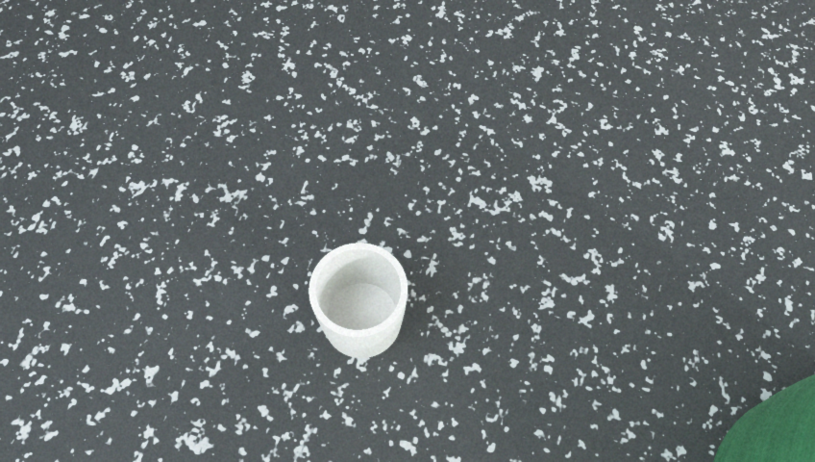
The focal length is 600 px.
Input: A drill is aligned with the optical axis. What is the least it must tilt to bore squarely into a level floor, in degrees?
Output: 24°
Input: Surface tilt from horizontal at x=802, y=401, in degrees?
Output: 87°
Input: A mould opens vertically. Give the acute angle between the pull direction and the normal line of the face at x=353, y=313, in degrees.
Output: 0°
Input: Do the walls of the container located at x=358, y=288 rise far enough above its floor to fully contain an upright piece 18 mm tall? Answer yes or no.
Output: yes
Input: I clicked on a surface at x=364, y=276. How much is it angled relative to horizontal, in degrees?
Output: 87°
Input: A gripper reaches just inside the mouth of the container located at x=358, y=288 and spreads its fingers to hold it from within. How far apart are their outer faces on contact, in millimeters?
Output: 33 mm
